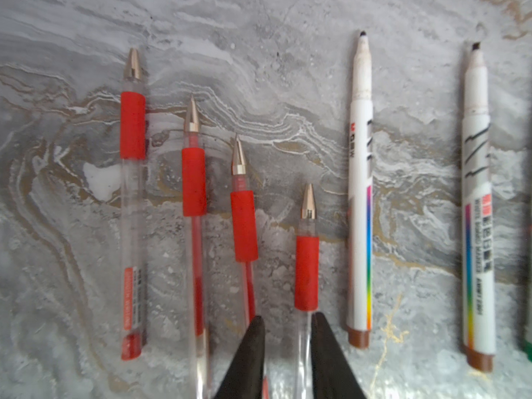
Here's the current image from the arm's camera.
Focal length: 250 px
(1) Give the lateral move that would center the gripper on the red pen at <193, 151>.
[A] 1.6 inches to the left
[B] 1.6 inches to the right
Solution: [A] 1.6 inches to the left
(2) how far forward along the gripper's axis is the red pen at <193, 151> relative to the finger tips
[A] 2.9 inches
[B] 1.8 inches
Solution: [B] 1.8 inches
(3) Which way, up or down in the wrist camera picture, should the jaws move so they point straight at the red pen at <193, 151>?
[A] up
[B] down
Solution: [A] up
